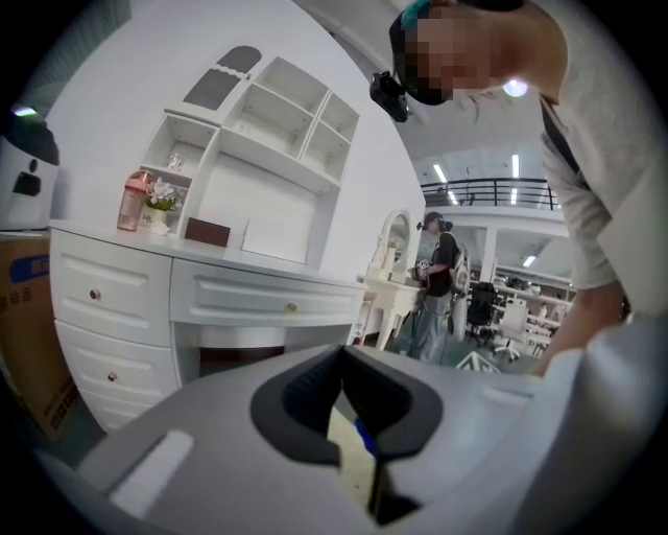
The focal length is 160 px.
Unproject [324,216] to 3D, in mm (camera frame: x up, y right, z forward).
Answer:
(324, -85, 984)

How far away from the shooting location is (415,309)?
4.614 ft

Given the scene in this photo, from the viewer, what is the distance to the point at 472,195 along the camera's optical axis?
334.2cm

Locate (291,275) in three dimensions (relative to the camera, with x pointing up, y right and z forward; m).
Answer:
(-0.023, -0.126, 0.425)

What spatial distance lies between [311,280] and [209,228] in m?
0.588

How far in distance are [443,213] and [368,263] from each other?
10.945 feet

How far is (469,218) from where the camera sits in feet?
9.901

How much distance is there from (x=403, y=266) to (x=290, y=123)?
1.788m

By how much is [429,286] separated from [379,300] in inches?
22.05

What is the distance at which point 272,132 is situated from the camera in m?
0.785

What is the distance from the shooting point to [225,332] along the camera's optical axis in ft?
2.737

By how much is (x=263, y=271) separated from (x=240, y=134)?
0.678m

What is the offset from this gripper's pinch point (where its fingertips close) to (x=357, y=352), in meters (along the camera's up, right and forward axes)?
(-0.004, 0.006, -0.012)

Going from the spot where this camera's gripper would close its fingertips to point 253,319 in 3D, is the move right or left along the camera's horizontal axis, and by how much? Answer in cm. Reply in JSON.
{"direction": "left", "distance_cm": 23.0}

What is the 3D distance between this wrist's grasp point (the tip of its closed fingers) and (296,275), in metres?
0.348

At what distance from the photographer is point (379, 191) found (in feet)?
4.808

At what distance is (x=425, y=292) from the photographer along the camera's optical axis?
140.4cm

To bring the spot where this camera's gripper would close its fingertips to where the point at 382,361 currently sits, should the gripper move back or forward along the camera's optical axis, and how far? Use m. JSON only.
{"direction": "back", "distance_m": 0.026}

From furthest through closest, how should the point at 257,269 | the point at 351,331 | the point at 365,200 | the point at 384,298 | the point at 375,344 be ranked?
1. the point at 375,344
2. the point at 365,200
3. the point at 384,298
4. the point at 351,331
5. the point at 257,269

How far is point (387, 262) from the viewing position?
5.137 feet

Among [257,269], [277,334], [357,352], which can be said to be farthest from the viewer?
[277,334]

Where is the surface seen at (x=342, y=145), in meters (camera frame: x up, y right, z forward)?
(0.818, 0.037, 0.906)

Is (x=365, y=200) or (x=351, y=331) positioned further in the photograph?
(x=365, y=200)

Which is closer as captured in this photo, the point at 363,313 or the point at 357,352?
the point at 357,352

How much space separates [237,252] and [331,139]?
90.3cm

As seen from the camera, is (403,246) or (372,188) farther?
(403,246)

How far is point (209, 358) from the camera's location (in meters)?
0.767
